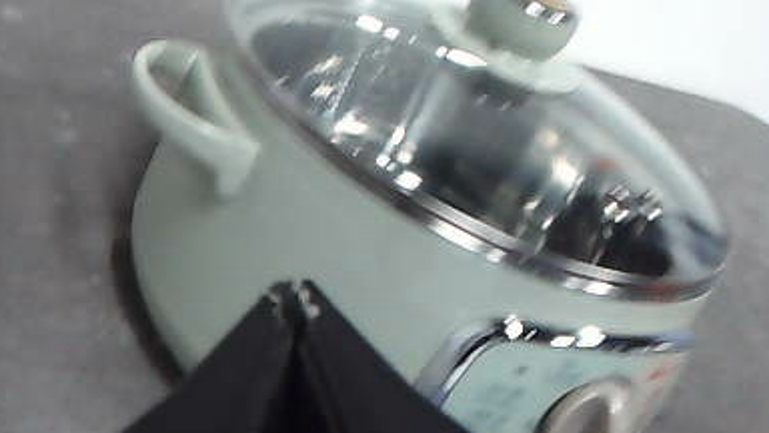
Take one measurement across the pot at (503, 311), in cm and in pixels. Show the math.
True size ~ 22.2 cm
Opposite edges: (139, 101), (709, 286)
Size in pixels = sqrt((709 - 139)**2 + (286 - 101)**2) = 599 px
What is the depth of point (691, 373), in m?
0.560
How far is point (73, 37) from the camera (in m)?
0.626
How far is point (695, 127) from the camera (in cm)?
102.2
